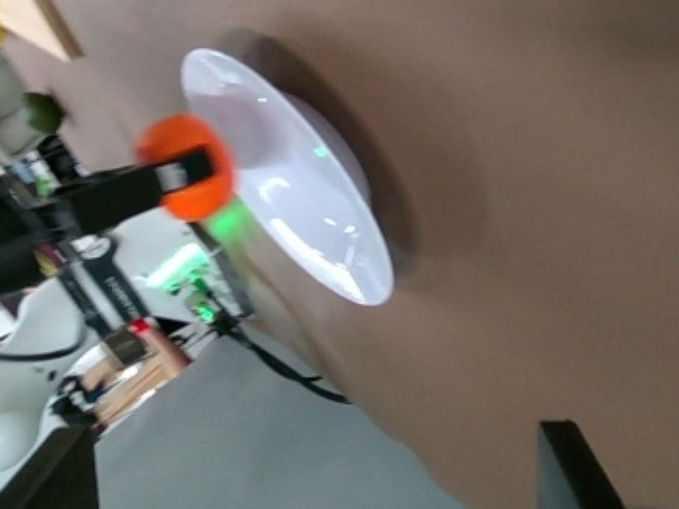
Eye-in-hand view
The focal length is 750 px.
Is the white plate near (x=296, y=186) within a radius of 100 cm around the gripper fingertips?
yes

